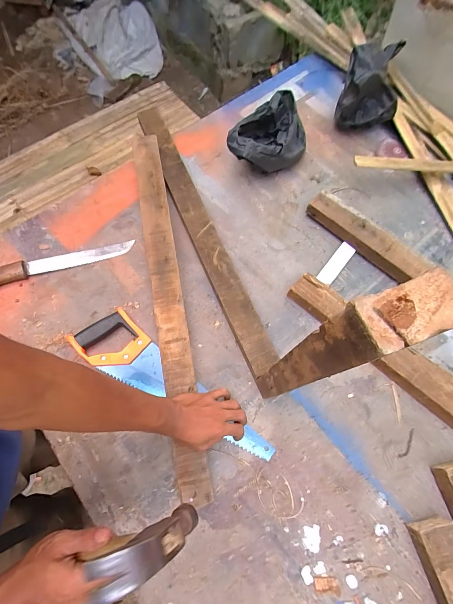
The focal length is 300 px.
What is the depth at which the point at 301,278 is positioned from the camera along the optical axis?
626 mm

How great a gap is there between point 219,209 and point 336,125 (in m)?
0.42

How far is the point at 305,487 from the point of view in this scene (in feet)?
1.67

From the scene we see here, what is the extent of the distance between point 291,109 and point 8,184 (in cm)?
104.0

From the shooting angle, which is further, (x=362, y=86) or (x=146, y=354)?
(x=362, y=86)

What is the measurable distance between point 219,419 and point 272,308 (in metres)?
0.26

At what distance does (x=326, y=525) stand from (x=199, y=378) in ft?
1.06

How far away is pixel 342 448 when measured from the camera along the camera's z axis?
540 millimetres

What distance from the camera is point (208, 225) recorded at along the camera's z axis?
671 mm

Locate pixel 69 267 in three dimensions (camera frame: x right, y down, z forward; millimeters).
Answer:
(-350, -74, 642)

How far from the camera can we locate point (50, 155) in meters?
1.14

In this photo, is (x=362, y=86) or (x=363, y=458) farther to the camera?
(x=362, y=86)

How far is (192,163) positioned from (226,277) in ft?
1.14

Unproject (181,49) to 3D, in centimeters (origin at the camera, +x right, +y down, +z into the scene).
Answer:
(-29.7, -162.2, 200.0)

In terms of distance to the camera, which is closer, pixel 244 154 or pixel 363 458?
pixel 363 458

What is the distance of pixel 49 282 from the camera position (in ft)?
2.06

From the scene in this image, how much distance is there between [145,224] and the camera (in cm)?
63.7

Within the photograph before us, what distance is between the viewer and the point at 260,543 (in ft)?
1.54

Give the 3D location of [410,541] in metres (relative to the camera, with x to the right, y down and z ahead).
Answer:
(0.299, 0.394, 0.487)

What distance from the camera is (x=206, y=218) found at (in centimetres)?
67.1

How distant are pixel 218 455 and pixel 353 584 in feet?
0.92

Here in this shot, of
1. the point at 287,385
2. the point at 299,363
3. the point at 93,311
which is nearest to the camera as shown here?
the point at 299,363

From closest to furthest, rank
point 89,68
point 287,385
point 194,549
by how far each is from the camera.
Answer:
point 287,385 < point 194,549 < point 89,68
